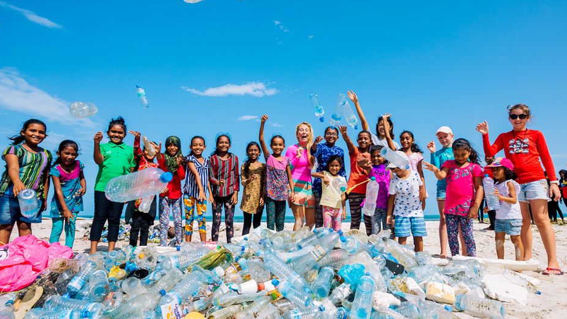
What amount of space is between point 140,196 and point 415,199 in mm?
4131

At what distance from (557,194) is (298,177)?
3732 mm

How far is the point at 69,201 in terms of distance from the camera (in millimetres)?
5663

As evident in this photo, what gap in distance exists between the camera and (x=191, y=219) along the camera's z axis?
19.7 ft

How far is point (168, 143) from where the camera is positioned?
6.36 meters

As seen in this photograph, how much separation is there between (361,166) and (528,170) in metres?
2.35

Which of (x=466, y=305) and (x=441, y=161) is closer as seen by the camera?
(x=466, y=305)

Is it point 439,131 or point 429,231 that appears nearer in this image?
point 439,131

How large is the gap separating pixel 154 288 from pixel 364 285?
78.4 inches

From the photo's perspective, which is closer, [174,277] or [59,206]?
[174,277]

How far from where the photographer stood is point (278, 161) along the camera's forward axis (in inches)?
240

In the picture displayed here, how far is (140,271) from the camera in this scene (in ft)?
12.1

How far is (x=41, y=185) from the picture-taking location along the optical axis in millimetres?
4963

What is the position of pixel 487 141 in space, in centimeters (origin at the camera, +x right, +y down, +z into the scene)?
(316, -28, 505)

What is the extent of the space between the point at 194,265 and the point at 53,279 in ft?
4.77

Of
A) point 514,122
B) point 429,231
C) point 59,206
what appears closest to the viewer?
point 514,122

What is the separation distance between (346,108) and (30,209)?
550cm

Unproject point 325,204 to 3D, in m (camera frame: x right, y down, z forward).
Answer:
(0.70, 0.74, 5.52)

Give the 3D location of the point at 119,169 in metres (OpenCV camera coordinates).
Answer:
(-2.56, 0.16, 5.42)

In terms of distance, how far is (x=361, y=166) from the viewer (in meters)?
5.61

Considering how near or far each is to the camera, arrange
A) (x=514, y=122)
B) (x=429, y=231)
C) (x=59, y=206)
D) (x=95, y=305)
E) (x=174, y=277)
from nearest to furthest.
(x=95, y=305)
(x=174, y=277)
(x=514, y=122)
(x=59, y=206)
(x=429, y=231)

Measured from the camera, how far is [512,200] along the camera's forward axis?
4783mm

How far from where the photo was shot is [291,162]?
20.2ft
